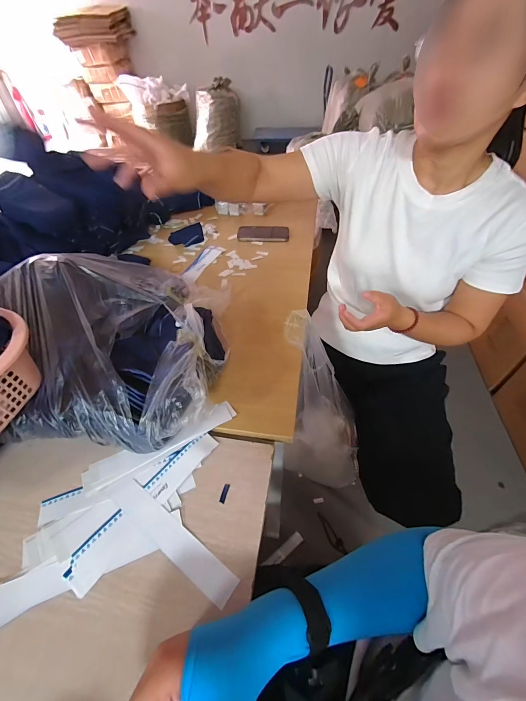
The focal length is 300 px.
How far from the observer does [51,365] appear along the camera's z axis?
443 mm

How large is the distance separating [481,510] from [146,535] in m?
1.247

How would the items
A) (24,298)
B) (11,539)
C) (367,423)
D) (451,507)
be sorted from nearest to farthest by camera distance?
(11,539) → (24,298) → (451,507) → (367,423)

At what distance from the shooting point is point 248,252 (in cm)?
84.4

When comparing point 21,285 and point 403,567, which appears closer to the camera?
point 403,567

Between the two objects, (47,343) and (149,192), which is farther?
(47,343)

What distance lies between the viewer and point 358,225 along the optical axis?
2.001 feet

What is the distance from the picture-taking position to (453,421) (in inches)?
50.19

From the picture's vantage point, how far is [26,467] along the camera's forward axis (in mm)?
469

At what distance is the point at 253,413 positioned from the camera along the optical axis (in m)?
0.509

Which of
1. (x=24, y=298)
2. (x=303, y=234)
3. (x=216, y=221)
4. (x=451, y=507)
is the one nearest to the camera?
(x=24, y=298)

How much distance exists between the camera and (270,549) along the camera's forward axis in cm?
103.1

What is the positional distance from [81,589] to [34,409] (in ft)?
0.787

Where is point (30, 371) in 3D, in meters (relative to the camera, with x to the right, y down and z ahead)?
(-0.321, 0.029, 0.418)

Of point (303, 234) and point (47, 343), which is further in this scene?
point (303, 234)

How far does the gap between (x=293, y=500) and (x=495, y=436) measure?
2.854 feet

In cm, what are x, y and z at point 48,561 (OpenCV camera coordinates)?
(-26.6, 26.3, 37.7)

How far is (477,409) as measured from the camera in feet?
4.342

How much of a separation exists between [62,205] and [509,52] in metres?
0.821

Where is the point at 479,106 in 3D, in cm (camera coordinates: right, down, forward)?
(30.5, -34.4, 42.5)

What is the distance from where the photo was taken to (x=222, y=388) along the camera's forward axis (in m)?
0.537

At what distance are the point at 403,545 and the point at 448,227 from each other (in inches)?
20.61

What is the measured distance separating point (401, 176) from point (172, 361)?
523 millimetres
